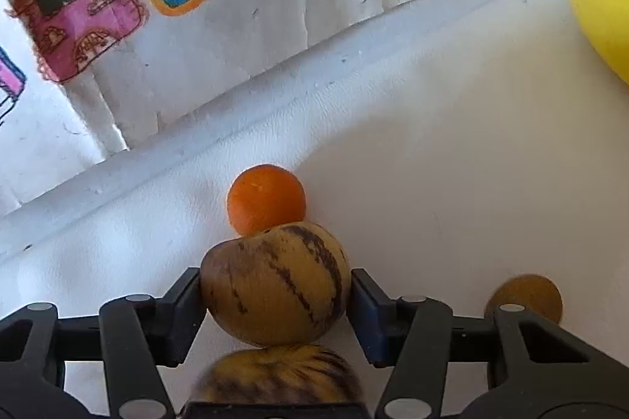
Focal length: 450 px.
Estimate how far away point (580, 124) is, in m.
0.18
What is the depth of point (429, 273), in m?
0.17
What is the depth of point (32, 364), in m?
0.06
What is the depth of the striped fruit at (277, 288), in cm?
12.9
